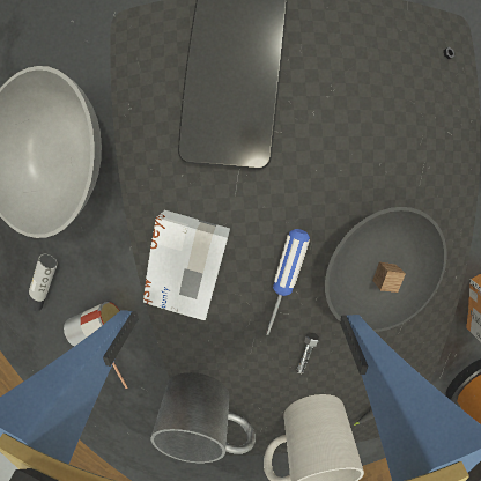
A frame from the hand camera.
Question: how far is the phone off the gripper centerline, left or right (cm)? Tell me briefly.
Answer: Probably 0.9 centimeters to the left.

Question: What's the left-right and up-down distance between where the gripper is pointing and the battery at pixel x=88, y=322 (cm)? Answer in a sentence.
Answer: The move is 14.9 centimeters to the left and 7.7 centimeters down.

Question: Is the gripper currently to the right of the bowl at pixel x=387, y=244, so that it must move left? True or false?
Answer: False.

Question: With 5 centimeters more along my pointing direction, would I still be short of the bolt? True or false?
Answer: True.

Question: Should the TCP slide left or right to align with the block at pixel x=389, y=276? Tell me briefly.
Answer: Right.

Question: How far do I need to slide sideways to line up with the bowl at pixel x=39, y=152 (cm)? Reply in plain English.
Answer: 19.0 centimeters to the left to line up with the bowl at pixel x=39, y=152.

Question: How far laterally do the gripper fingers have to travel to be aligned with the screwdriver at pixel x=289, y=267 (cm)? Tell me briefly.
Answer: Should be 3.4 centimeters to the right.

